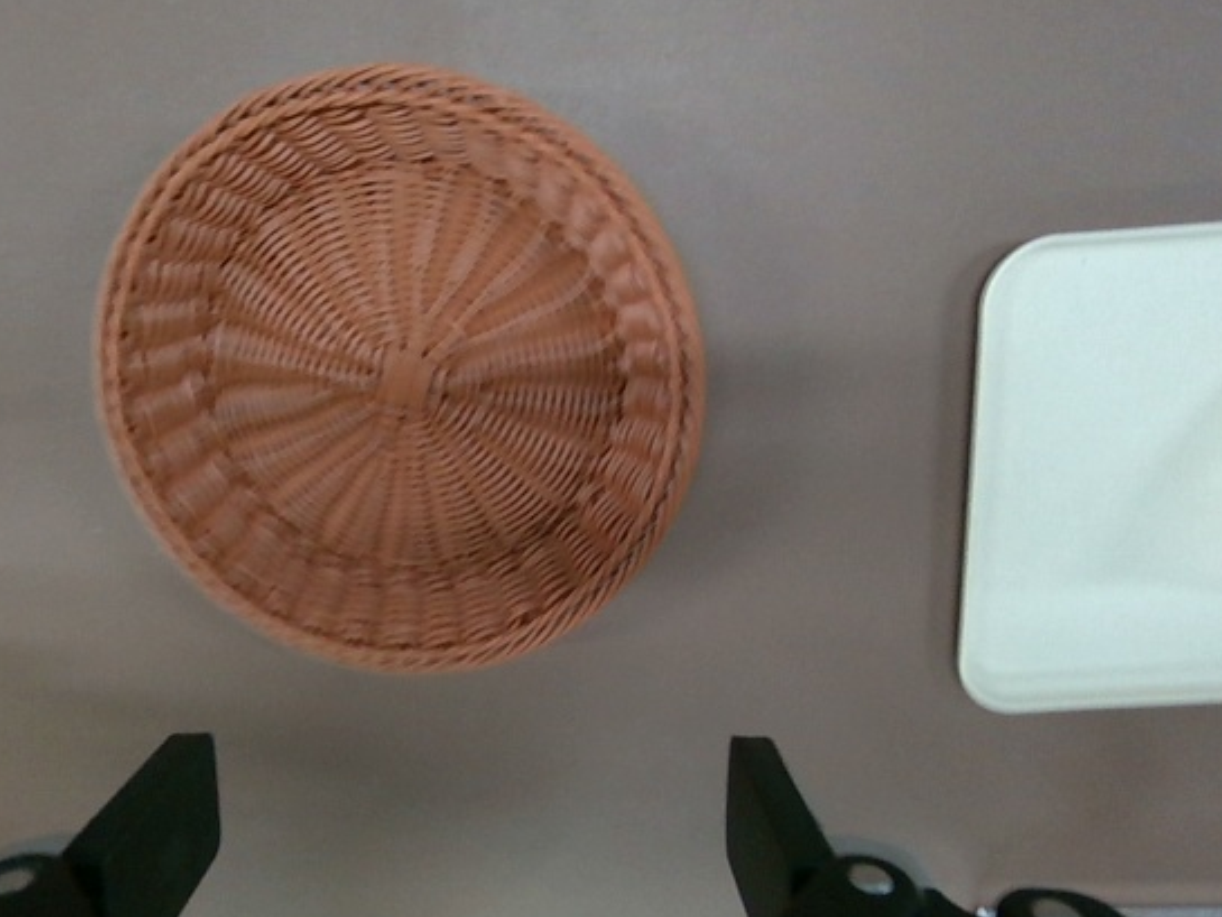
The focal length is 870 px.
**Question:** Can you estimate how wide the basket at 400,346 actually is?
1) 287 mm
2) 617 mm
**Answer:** 1

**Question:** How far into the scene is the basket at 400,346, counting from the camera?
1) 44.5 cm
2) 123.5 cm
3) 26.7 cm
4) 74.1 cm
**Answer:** 1

